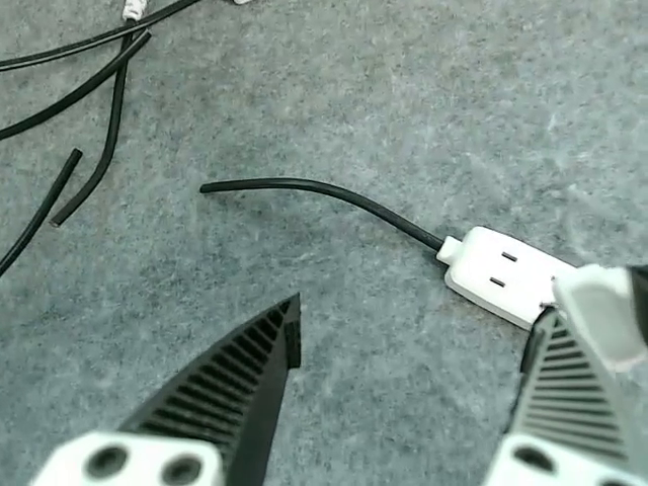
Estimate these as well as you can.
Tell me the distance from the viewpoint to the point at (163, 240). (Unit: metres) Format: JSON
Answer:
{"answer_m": 0.232}
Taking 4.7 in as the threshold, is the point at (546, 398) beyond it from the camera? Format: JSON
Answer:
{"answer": false}
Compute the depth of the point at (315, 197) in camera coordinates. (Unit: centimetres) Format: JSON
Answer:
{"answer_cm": 22.6}
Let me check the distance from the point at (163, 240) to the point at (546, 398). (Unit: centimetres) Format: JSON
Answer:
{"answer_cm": 19.2}
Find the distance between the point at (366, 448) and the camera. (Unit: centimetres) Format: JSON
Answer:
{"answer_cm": 20.1}
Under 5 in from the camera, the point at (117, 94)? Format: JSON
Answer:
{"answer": false}
